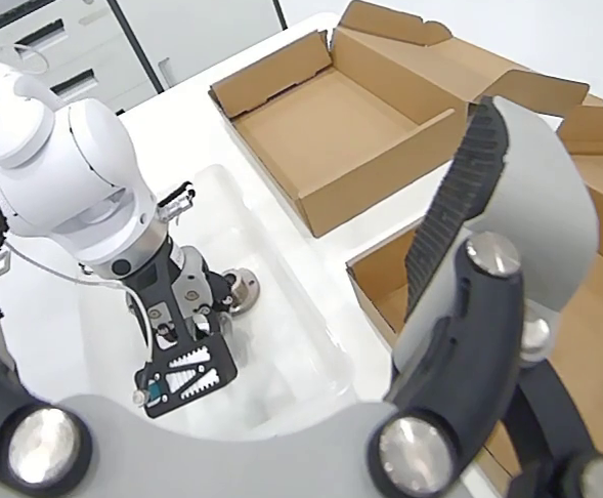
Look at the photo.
For this image, determine the depth of point x=148, y=286. Measure in millimetres. Roughly is fine.

391

I need the depth offset of point x=480, y=7 relative to point x=503, y=360, please. Measure in millimetres. Roughly is fine.

1961

Measure point x=410, y=16 to point x=503, y=360, straight line. Measure in millimetres. Roughly is fine.

873

Which is further off, point x=69, y=143 or point x=458, y=34?

point x=458, y=34

Which of point x=410, y=16 or point x=294, y=391 is the shorter distance from the camera?

point x=294, y=391

Between point x=480, y=7 and point x=69, y=143, what's the distance in millimetres? Roughly is fine.

2183

Calculate the distance from point x=458, y=34 to point x=294, y=391. Measure in millimetres. Roughly is fine.

1908

